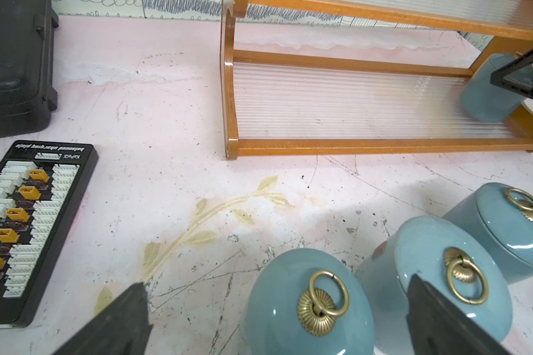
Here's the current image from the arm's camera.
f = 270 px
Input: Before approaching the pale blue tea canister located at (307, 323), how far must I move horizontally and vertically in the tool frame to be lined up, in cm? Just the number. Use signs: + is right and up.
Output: (1.5, -5.4)
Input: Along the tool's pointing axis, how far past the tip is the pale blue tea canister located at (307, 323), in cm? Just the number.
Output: 2.5
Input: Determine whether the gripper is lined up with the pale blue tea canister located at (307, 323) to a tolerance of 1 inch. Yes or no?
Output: No
